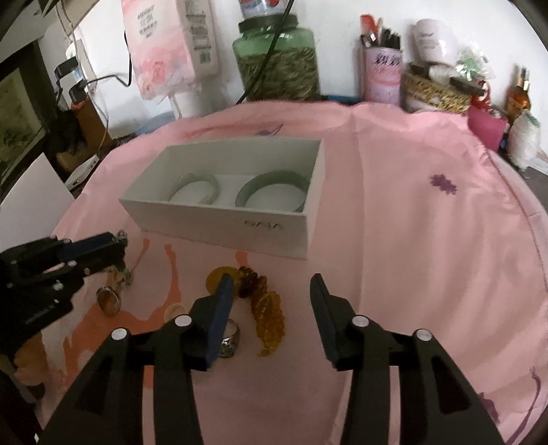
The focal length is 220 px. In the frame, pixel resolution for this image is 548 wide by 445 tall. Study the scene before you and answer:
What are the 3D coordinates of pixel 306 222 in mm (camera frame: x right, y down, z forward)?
(19, 0, 128)

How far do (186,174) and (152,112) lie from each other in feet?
1.137

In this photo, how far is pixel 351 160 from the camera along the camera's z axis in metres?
0.222

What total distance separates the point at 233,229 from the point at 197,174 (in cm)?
13.0

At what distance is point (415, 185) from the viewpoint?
18.3cm

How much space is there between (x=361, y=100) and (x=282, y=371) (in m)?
0.362

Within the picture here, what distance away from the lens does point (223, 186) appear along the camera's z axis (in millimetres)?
228

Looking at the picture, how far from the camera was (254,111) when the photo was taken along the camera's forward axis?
262 mm

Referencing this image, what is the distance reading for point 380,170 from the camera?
0.673ft

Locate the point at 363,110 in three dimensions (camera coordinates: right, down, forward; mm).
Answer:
(125, -158, 261)

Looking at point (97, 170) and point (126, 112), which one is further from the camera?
point (126, 112)

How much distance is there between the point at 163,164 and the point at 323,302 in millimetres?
233

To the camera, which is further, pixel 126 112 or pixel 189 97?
pixel 126 112

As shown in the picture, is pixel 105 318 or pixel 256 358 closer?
pixel 256 358

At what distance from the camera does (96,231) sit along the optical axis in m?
0.228

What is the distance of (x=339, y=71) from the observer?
29.0cm

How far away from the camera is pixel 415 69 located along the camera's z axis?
0.676ft
